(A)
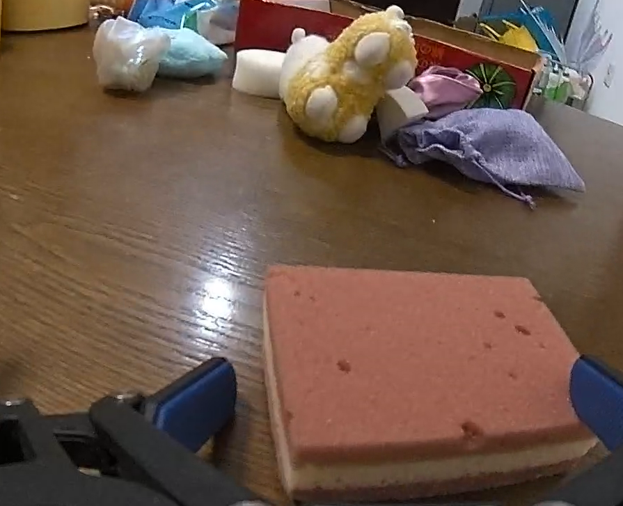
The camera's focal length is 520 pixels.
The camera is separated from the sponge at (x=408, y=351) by 5.3 inches.
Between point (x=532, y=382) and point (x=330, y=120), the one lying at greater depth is point (x=330, y=120).
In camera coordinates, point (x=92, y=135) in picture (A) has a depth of 12.7 inches.
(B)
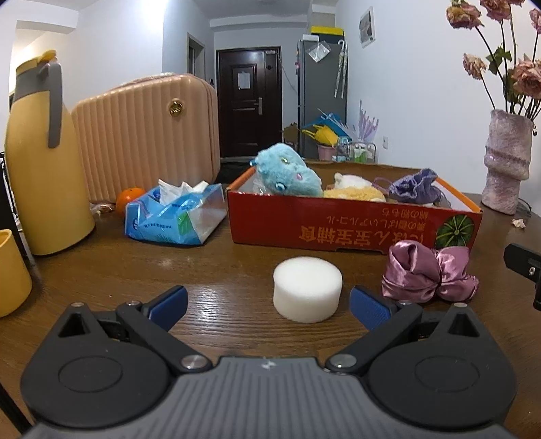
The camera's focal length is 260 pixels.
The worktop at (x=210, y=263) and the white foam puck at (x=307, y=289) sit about 5.3 inches from each other.
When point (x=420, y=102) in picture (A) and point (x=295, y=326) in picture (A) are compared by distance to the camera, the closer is point (x=295, y=326) in picture (A).
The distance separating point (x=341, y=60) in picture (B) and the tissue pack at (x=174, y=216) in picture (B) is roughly 117.4 inches.
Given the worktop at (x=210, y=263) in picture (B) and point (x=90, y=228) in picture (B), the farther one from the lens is point (x=90, y=228) in picture (B).
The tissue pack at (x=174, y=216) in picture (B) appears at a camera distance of 12.7 inches.
